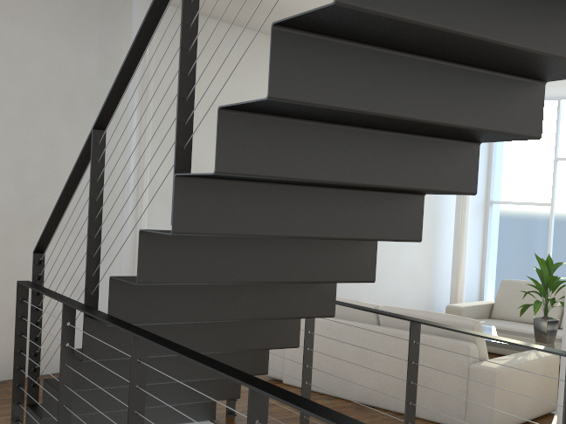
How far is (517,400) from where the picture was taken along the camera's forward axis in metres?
3.94

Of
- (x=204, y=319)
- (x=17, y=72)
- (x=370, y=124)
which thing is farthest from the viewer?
(x=17, y=72)

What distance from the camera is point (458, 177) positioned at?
238 cm

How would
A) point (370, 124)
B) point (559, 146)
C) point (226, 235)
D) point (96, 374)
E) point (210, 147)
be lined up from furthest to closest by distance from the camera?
point (559, 146)
point (210, 147)
point (96, 374)
point (226, 235)
point (370, 124)

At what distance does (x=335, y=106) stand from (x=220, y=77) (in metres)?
3.94

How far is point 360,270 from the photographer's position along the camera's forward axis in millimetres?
2812

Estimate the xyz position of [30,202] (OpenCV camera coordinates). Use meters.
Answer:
(-1.47, -0.05, 4.62)

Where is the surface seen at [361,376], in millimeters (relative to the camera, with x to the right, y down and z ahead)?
(442, 932, 4340)

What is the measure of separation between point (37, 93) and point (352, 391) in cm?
251

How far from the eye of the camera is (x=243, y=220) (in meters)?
2.28

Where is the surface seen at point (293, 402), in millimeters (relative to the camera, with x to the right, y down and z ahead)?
(20, 372, 1498)

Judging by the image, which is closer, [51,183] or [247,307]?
[247,307]

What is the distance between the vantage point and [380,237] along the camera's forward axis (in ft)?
8.35

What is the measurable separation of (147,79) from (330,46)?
3131 mm

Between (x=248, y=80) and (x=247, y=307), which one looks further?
(x=248, y=80)

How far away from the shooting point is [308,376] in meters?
3.37

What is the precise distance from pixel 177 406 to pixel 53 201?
5.34 feet

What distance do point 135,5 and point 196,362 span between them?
3.40 metres

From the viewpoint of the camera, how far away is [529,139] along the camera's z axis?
7.30ft

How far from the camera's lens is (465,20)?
5.62ft

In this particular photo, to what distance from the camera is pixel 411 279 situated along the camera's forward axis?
7.66 metres

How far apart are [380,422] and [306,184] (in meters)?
2.07
